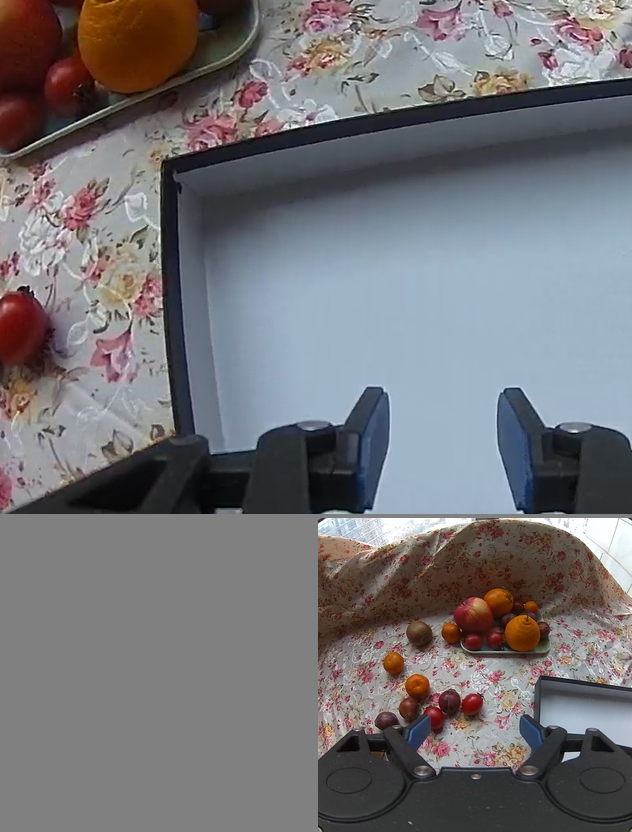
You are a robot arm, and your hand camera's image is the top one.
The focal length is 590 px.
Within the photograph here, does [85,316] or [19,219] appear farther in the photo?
[19,219]

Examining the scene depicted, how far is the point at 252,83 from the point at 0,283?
0.18m

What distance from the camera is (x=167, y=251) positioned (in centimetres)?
24.0

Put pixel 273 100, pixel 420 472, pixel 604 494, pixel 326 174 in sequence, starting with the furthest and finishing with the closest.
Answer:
pixel 273 100 → pixel 326 174 → pixel 420 472 → pixel 604 494

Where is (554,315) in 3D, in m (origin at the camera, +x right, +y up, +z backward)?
(0.100, -0.025, -0.234)

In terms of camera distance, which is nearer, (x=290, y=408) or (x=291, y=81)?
(x=290, y=408)

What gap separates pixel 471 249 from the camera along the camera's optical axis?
0.822 feet

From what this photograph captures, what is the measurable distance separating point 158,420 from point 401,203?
0.493ft

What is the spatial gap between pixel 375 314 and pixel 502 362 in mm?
58

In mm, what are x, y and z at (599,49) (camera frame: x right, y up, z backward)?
(144, 110, -268)

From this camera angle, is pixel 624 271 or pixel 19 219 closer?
pixel 624 271

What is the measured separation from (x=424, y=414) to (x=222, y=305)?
0.10 metres

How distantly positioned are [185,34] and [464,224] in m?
0.17

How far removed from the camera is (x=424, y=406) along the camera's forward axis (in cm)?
23.5

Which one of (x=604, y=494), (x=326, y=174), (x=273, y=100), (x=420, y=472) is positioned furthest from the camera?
(x=273, y=100)

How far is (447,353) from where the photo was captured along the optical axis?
9.44 inches

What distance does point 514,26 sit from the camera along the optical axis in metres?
0.28

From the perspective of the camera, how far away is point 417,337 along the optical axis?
24.4 cm

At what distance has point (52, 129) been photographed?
32.9cm

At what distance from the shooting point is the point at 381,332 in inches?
9.78

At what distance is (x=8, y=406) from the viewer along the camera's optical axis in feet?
0.92

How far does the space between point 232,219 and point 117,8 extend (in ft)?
0.40

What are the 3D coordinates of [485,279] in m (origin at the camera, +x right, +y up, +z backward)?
(0.073, -0.010, -0.245)
